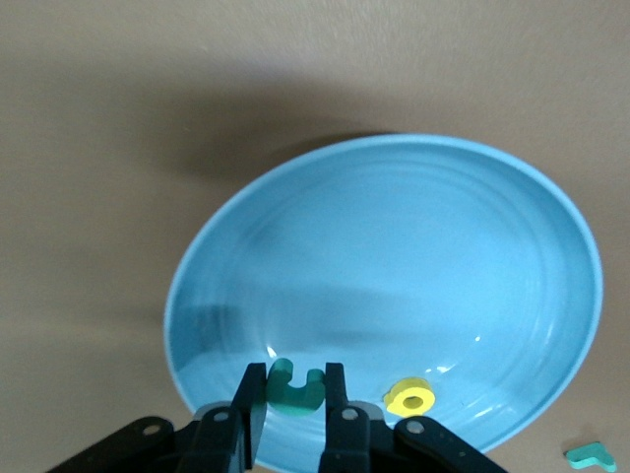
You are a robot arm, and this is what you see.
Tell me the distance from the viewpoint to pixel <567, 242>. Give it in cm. 16.4
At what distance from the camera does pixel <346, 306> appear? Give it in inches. 7.5
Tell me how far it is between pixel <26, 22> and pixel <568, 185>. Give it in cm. 22.7
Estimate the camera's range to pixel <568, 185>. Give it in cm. 17.4
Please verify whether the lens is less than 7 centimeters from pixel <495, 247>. no
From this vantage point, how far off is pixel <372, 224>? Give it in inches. 6.7
